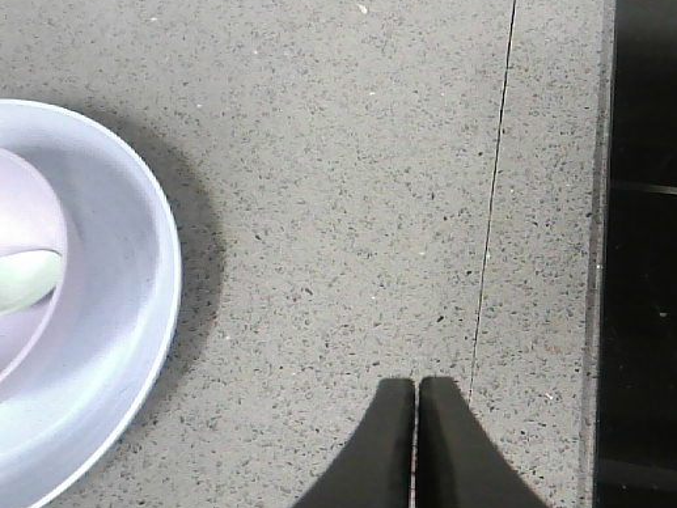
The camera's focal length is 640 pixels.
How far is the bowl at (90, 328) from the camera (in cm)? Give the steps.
Real size ≈ 17.4 cm
Opposite edges: (90, 119), (90, 466)
Size in the image = 466 - 119 = 347 px
Depth = focal length × real size / size in the image = 640 × 17.4 / 347 = 32.1 cm
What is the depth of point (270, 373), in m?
0.320
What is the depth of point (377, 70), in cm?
38.4
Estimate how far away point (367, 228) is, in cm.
34.7
